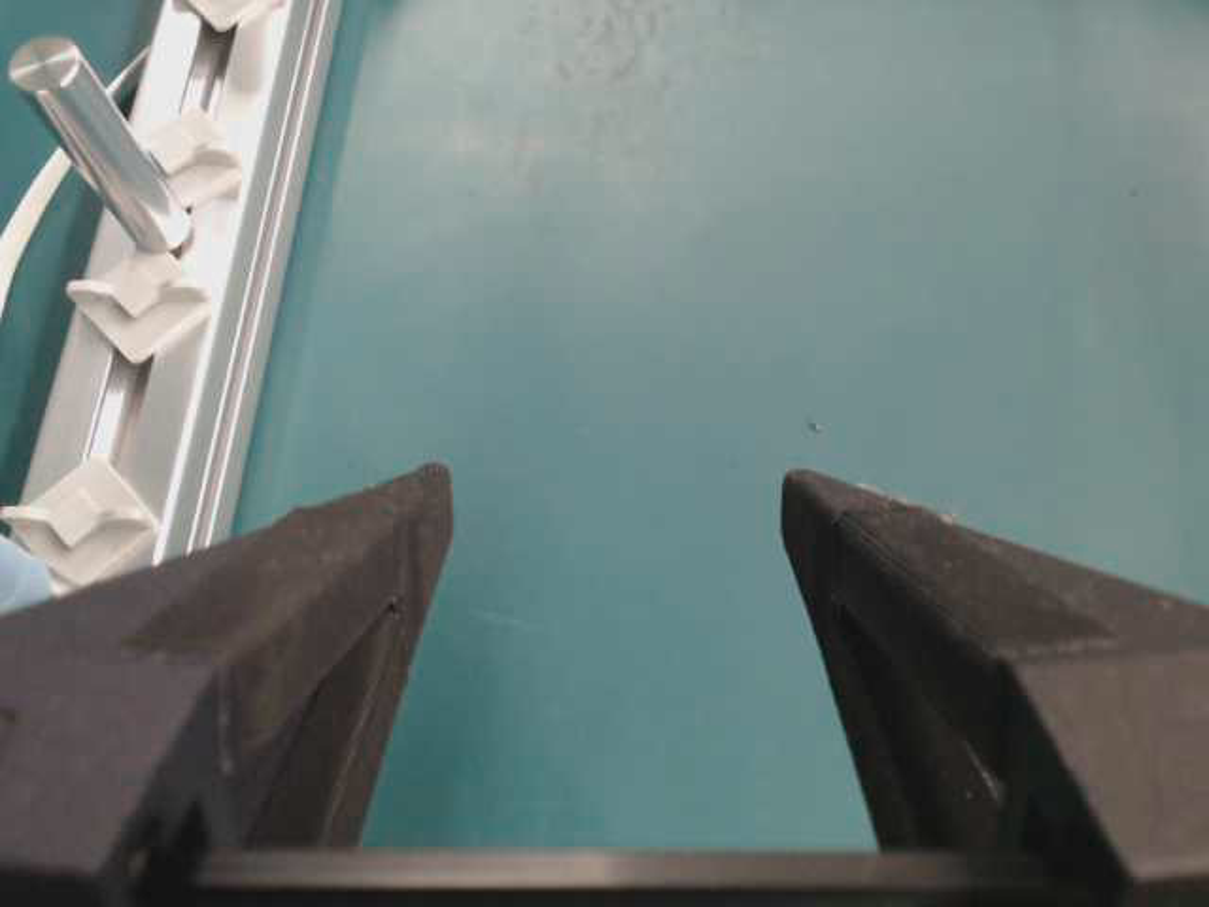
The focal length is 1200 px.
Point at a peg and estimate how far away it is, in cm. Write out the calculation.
Pixel: (93, 135)
Opposite edges: (74, 167), (129, 126)
Apparent size = sqrt((129 - 74)^2 + (167 - 126)^2) = 69 px
True size ≈ 1.2 cm
Distance = focal length * true size / apparent size = 1200 * 1.2 / 69 = 20.9 cm
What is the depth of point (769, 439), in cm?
24.9
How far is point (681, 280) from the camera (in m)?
0.27
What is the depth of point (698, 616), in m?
0.24
